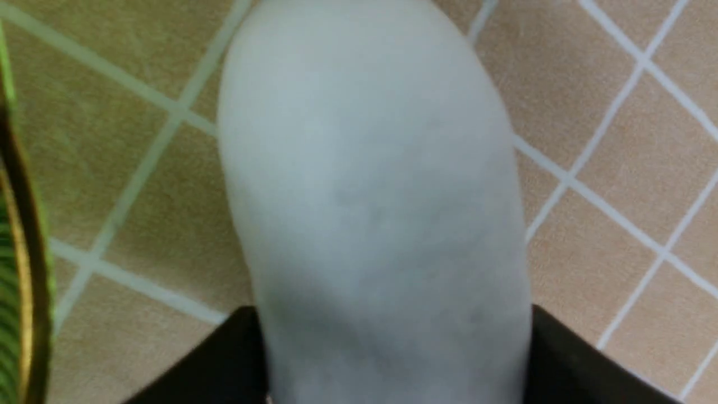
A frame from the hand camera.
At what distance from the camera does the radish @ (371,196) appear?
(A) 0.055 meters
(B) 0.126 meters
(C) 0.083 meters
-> (C)
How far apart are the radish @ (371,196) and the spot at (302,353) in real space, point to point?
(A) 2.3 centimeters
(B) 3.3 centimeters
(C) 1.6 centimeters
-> (B)
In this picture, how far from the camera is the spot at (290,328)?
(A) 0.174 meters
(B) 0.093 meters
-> (B)
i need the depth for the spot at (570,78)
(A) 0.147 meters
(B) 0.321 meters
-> (A)
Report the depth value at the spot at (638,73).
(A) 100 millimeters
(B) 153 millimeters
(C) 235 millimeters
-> (B)
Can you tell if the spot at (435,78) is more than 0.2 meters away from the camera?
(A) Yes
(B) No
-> (B)
